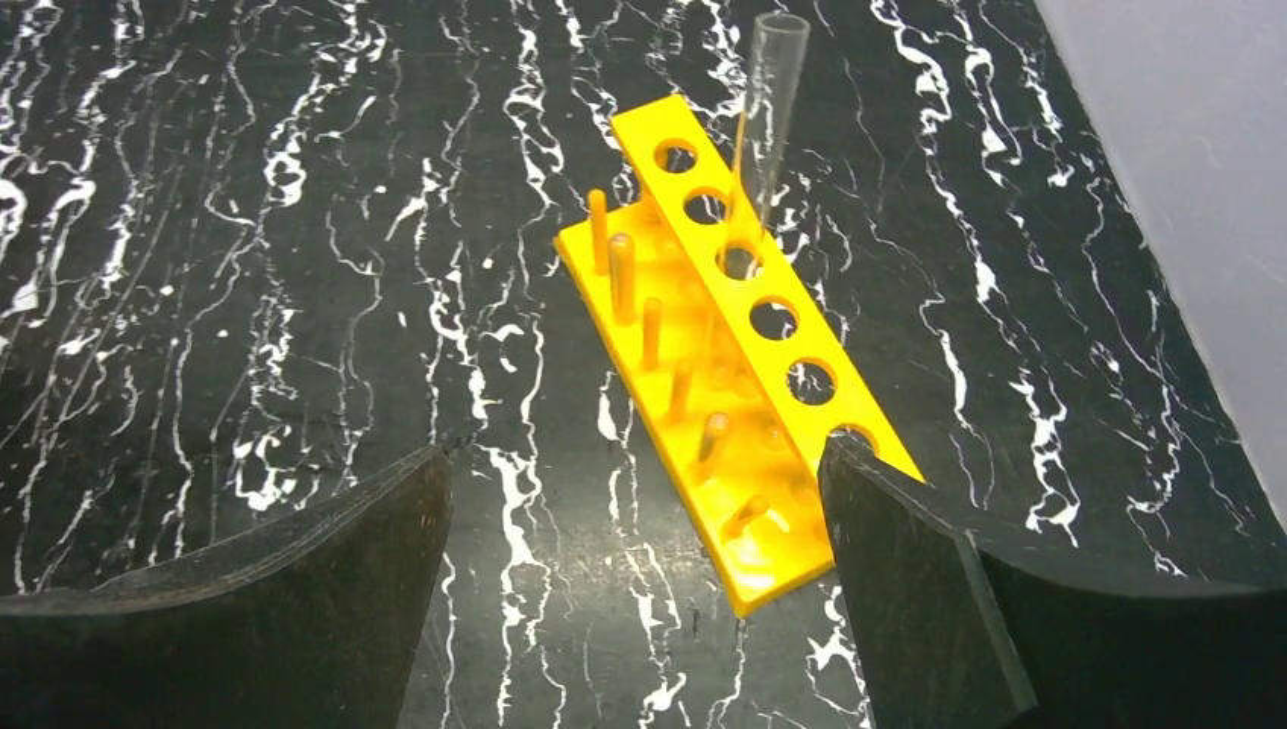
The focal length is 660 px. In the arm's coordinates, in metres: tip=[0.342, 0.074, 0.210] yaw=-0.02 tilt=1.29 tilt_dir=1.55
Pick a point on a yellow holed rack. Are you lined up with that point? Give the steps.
Yellow holed rack: pixel (739, 436)
Spot straight below the gripper: (628, 565)
Offset right in the image ≈ 0.058 m
Offset up in the image ≈ 0.062 m
Image right, in the arm's axes = (cos(yaw), sin(yaw)) = (cos(-0.02), sin(-0.02)) = (1.000, -0.020)
Image up, in the arm's axes = (-sin(yaw), cos(yaw)) = (0.020, 1.000)
Move = offset right * image right + offset up * image up = 0.058 * (1.000, -0.020) + 0.062 * (0.020, 1.000) = (0.059, 0.061) m
Target = tip + move = (0.342, 0.074) + (0.059, 0.061) = (0.401, 0.135) m
Distance to move = sqrt(0.059^2 + 0.061^2) = 0.085 m
Lined up (within 0.02 m)? 0.085 >= 0.02, so no
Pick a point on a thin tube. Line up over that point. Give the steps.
Thin tube: pixel (779, 41)
Spot straight below the gripper: (628, 565)
Offset right in the image ≈ 0.056 m
Offset up in the image ≈ 0.149 m
Image right, in the arm's axes = (cos(yaw), sin(yaw)) = (cos(-0.02), sin(-0.02)) = (1.000, -0.020)
Image up, in the arm's axes = (-sin(yaw), cos(yaw)) = (0.020, 1.000)
Move = offset right * image right + offset up * image up = 0.056 * (1.000, -0.020) + 0.149 * (0.020, 1.000) = (0.059, 0.148) m
Target = tip + move = (0.342, 0.074) + (0.059, 0.148) = (0.401, 0.222) m
Distance to move = sqrt(0.059^2 + 0.148^2) = 0.159 m
Lined up to begin with (within 0.02 m)? 0.159 >= 0.02, so no
